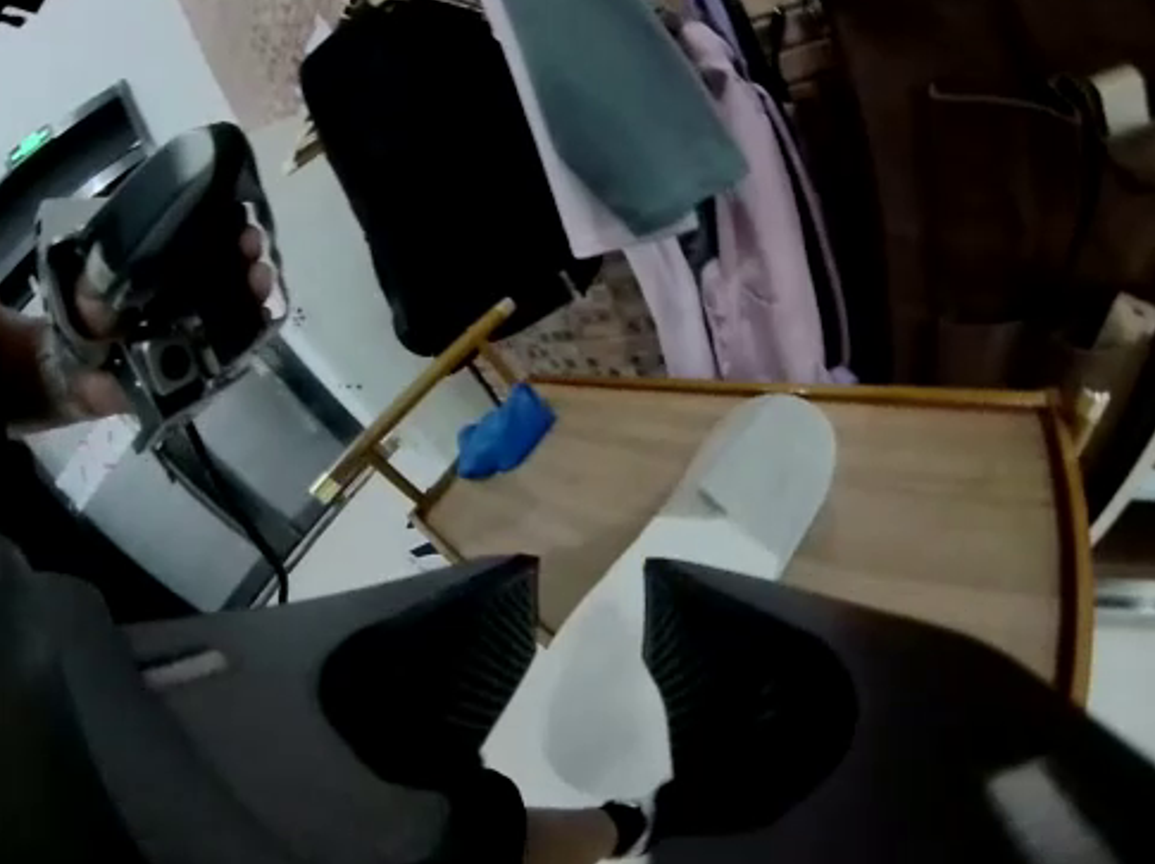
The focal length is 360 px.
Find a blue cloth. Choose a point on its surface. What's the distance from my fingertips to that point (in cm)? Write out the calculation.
Where the fingertips would meet: at (565, 554), depth: about 10.7 cm
Blue cloth: at (496, 443), depth: about 45.1 cm
Forward = object depth - fingertip depth = 45.1 - 10.7 = 34.4 cm
Right of the fingertips: about -11.0 cm
Down from the fingertips: about 2.3 cm
Distance = sqrt(forward^2 + right^2 + down^2) = sqrt(34.4^2 + (-11.0)^2 + 2.3^2) = 36.2 cm
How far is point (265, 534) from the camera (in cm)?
181.0
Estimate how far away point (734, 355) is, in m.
0.453
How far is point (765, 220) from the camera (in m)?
0.320
